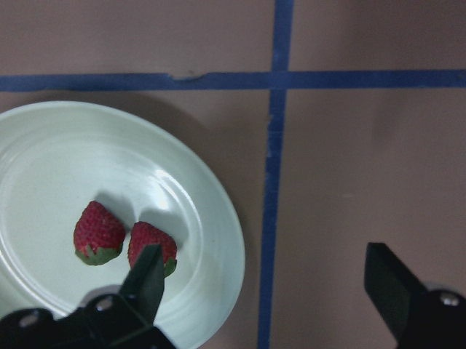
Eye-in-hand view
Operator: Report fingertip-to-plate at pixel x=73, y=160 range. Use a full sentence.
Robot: Measured from the fingertips, the plate at pixel x=73, y=160 is 13.8 centimetres away.
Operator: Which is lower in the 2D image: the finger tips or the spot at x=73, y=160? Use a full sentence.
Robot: The finger tips are lower in the 2D image.
